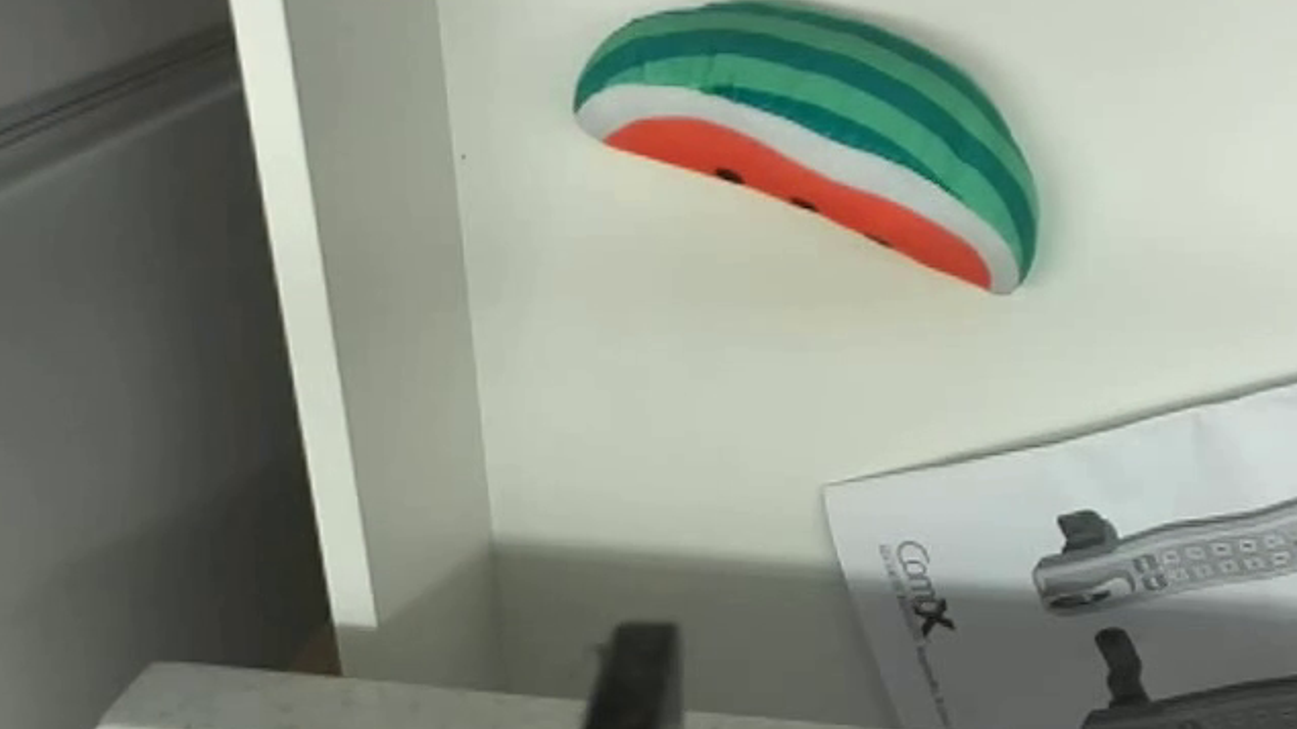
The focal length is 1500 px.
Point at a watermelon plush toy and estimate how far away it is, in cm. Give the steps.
Position in the image: (769, 94)
Edge pixels: (610, 35), (1034, 197)
Size in pixels = sqrt((1034 - 610)**2 + (197 - 35)**2) = 454 px
Actual size ~ 12.6 cm
Depth = focal length * actual size / size in pixels = 1500 * 12.6 / 454 = 41.6 cm
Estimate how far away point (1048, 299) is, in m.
0.44
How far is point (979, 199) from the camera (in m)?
0.41
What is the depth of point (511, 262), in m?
0.47
